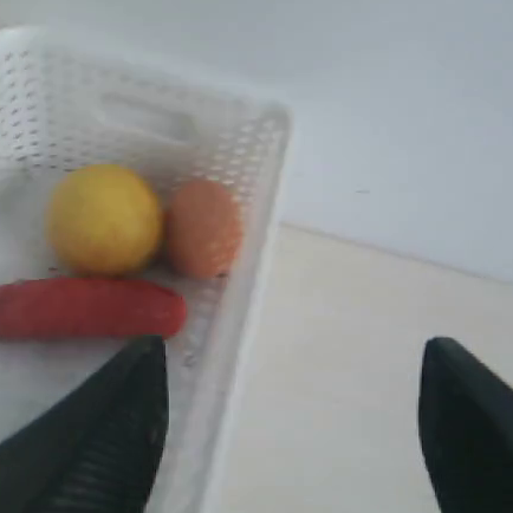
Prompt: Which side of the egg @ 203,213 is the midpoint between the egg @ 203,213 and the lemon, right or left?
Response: Left.

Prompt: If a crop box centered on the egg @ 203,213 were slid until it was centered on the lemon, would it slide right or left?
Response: Left.

